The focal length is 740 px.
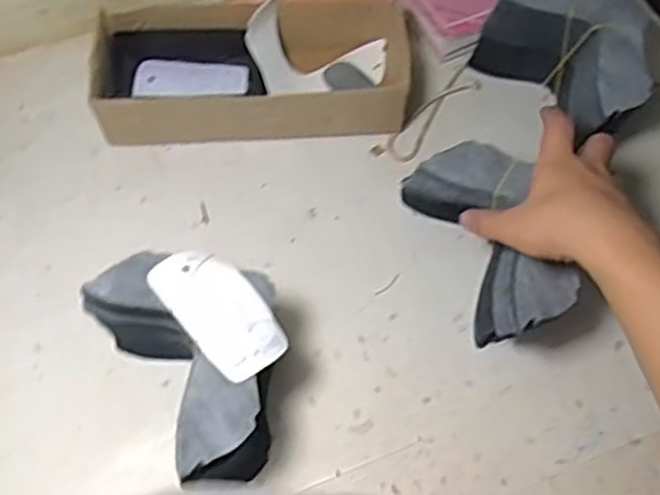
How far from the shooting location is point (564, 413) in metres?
0.576

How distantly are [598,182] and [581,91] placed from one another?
0.175m

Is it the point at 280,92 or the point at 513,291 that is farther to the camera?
the point at 280,92

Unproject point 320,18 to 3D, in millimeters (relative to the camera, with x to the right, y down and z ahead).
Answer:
(-9, -223, 721)

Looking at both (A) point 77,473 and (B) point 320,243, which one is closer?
(A) point 77,473

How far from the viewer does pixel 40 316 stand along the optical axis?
1.972ft

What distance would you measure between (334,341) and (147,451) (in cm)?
16.8

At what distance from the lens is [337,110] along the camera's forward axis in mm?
672

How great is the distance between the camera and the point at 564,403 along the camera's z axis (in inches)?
22.91

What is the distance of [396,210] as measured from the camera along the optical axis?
2.162 ft

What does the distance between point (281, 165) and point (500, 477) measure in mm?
324

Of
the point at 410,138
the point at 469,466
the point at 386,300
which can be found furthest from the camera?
the point at 410,138

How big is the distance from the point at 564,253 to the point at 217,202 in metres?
0.316

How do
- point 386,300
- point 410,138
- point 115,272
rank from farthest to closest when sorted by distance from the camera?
point 410,138
point 386,300
point 115,272

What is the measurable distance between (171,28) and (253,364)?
1.228 feet

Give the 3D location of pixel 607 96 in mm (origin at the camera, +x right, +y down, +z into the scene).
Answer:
(228, -124, 610)

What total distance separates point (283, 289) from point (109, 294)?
166 mm

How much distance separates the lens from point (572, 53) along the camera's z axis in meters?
0.683

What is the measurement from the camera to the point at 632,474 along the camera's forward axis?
55.5cm

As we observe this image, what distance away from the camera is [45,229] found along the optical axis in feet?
2.090

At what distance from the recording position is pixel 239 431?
461mm

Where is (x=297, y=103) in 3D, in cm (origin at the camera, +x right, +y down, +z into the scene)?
(-2.9, -13.1, 67.2)
